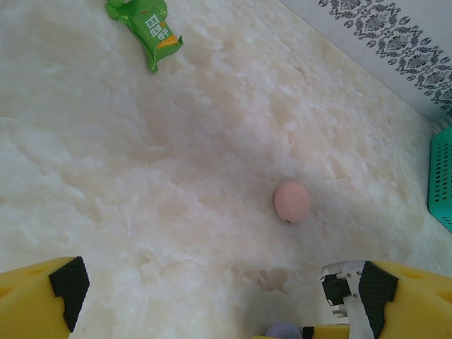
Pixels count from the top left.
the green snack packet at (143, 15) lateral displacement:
left 0.09 m
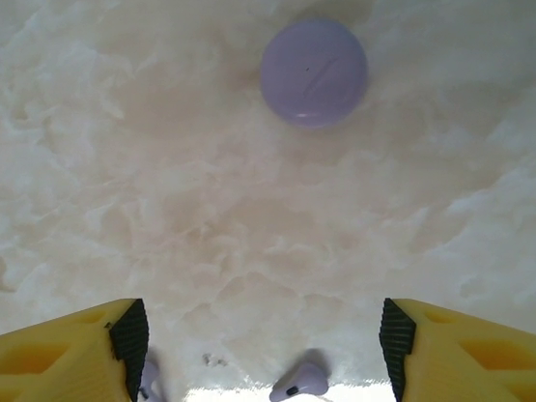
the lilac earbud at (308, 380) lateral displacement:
right 0.02 m
